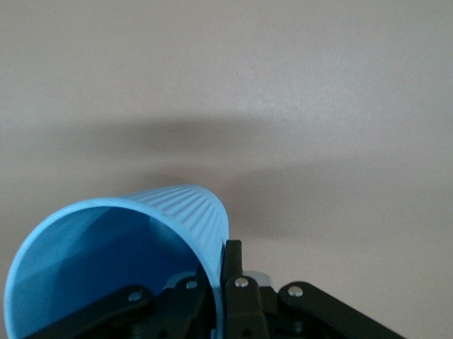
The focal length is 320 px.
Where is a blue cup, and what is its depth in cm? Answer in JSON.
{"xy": [98, 246], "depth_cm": 17.6}
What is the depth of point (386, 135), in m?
0.280
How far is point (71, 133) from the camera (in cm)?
27.6
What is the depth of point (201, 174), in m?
0.280
